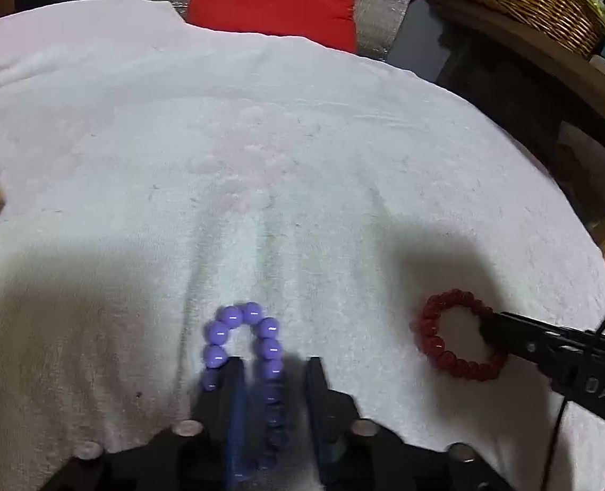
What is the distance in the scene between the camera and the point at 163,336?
0.392ft

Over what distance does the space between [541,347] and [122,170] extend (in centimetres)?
25.4

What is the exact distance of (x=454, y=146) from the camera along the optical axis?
0.346 m

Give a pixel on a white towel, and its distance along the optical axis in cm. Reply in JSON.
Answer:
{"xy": [299, 158], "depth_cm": 22.3}

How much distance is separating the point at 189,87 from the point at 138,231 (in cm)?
19.0

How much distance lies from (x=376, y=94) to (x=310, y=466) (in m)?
0.405

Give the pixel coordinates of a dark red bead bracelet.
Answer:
[458, 336]

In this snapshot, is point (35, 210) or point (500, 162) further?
point (500, 162)

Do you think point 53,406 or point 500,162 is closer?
point 53,406

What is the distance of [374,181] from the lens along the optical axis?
0.229m

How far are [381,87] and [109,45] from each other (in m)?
0.392

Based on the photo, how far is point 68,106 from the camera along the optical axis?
0.221 m

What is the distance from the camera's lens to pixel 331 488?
0.208ft

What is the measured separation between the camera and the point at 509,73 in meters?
0.763

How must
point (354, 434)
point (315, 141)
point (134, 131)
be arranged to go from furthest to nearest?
point (315, 141) > point (134, 131) > point (354, 434)

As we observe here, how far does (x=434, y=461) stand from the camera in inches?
2.59

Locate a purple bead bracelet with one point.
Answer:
[251, 365]

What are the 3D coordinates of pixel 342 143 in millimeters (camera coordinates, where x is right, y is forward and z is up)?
(33, 254, 83)

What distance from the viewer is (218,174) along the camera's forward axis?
19.3 cm

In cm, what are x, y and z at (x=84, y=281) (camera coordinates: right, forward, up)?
(-9.9, 12.5, -1.4)
